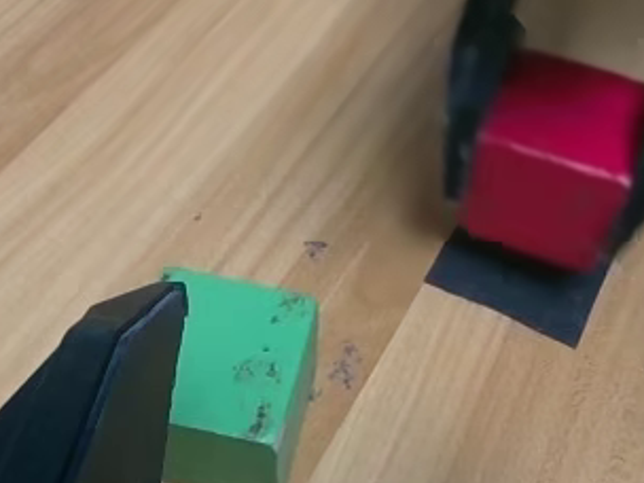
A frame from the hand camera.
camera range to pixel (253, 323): 19.4 centimeters
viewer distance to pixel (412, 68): 30.8 centimeters
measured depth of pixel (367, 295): 24.8 centimeters
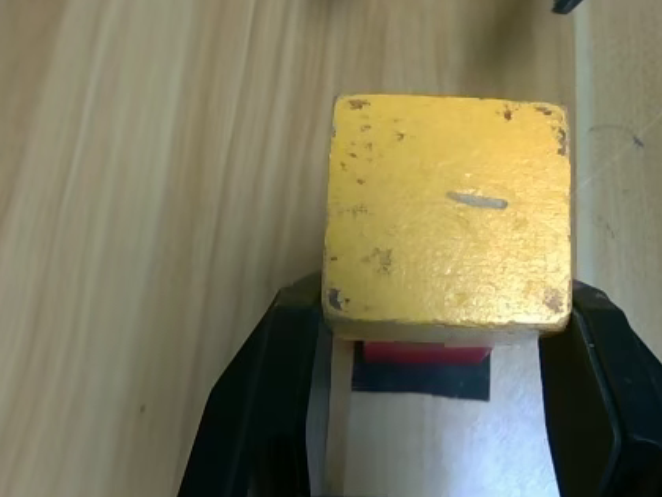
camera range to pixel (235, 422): 8.1 centimeters
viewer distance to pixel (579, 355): 9.0 centimeters
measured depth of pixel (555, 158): 9.5 centimeters
